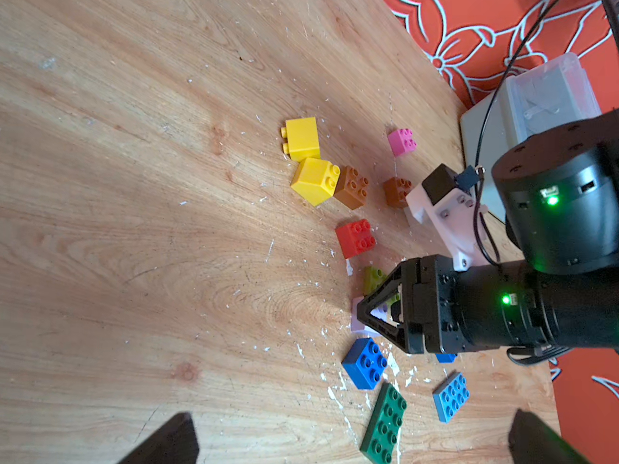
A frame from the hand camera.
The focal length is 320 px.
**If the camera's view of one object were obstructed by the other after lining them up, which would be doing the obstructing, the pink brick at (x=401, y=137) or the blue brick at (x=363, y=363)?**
The blue brick

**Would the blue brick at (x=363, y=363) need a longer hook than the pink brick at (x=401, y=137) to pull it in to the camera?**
No

